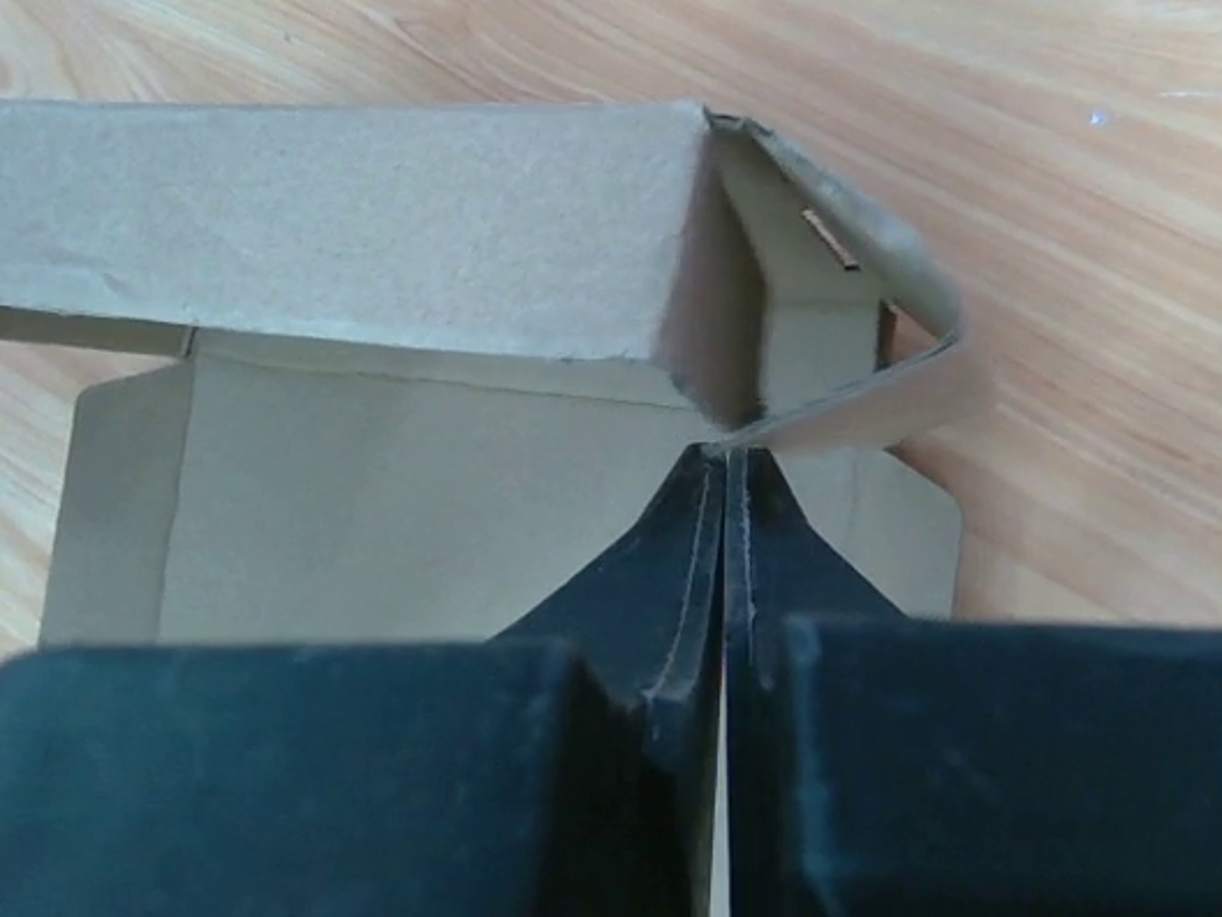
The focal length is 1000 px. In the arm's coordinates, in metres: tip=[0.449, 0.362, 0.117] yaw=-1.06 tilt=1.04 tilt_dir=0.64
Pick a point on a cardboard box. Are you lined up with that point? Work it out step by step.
Cardboard box: pixel (470, 302)
Going straight down, the gripper lands at: (788, 486)
Error right in the picture ≈ -0.011 m
Error up in the picture ≈ 0.018 m
Picture right, in the arm's axes = (cos(yaw), sin(yaw)) = (cos(-1.06), sin(-1.06)) = (0.489, -0.872)
Picture up, in the arm's axes = (-sin(yaw), cos(yaw)) = (0.872, 0.489)
Move = error right × picture right + error up × picture up = -0.011 × (0.489, -0.872) + 0.018 × (0.872, 0.489) = (0.010, 0.018) m
Target = tip + move = (0.449, 0.362) + (0.010, 0.018) = (0.459, 0.380) m
Distance to move = √(0.010² + 0.018²) = 0.021 m
Lined up (within 0.02 m)? 0.021 ≥ 0.02, so no
